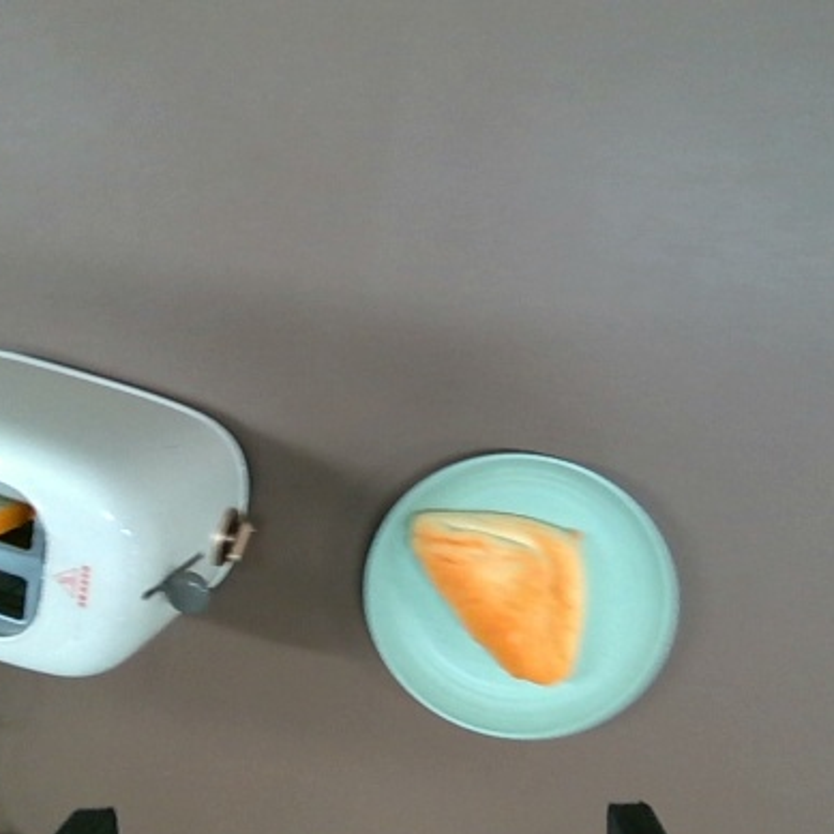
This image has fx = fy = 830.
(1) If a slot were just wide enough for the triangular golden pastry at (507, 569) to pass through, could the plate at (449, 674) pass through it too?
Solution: no
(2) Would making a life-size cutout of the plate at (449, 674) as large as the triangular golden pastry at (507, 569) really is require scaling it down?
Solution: yes
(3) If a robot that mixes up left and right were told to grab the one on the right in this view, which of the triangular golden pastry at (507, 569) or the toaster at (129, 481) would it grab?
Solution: the toaster
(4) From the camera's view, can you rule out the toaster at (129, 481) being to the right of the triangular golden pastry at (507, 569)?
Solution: yes
